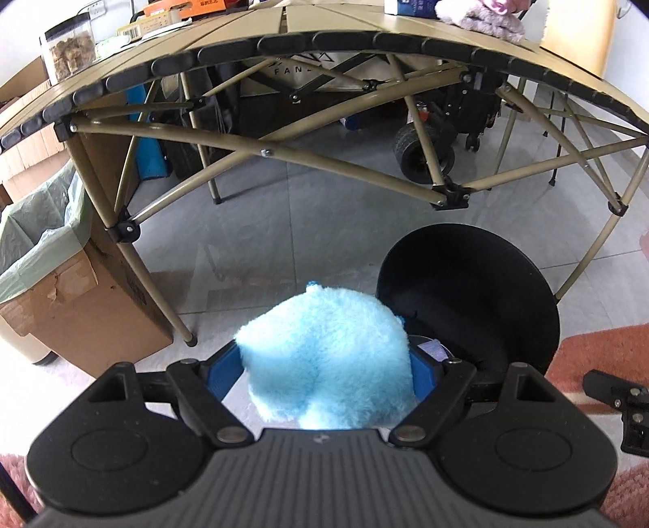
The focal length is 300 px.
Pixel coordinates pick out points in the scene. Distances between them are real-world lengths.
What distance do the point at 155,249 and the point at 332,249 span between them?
18.01 inches

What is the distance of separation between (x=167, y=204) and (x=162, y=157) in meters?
0.722

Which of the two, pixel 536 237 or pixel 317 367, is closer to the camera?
pixel 317 367

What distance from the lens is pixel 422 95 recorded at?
686 mm

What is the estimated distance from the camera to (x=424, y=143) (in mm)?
348

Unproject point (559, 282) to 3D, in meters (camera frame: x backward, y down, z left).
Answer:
(-0.614, 0.029, -0.620)

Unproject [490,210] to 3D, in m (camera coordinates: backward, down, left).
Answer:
(-0.774, -0.175, -0.488)

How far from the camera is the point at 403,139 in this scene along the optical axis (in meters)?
0.765

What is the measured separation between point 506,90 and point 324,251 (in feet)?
1.720

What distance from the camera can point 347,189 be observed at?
2.695 ft

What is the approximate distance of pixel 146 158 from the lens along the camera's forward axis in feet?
2.761

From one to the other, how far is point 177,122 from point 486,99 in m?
0.962

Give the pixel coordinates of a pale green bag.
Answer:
(37, 235)

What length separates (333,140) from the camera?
3.270 feet

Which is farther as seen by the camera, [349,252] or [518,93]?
[349,252]

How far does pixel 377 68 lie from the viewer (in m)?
0.614

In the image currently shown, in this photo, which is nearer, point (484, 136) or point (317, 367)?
point (317, 367)

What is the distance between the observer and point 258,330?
0.129m
